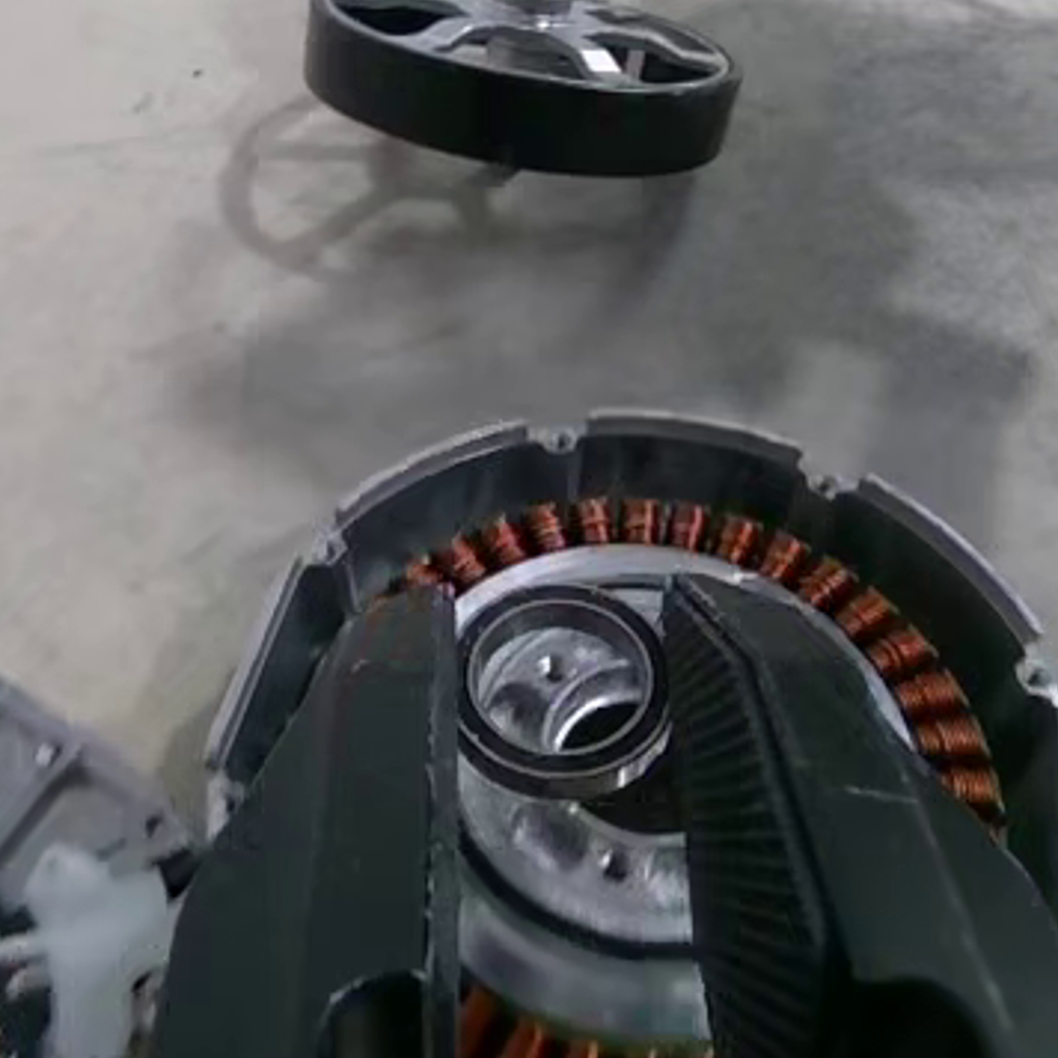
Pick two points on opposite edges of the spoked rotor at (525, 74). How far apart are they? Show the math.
Physical size ≈ 7.5 cm
Edges: (307, 24), (727, 121)
Apparent size = √((727 − 307)² + (121 − 24)²) = 431 px
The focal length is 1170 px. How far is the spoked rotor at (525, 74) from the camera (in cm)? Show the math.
Depth = focal length × physical size / apparent size = 1170 × 7.5 / 431 = 20.4 cm
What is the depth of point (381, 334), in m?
0.21
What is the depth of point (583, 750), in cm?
12.8
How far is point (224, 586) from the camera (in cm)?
17.4
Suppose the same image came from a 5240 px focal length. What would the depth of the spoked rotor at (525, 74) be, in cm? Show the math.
Depth = focal length × physical size / apparent size = 5240 × 7.5 / 431 = 91.2 cm
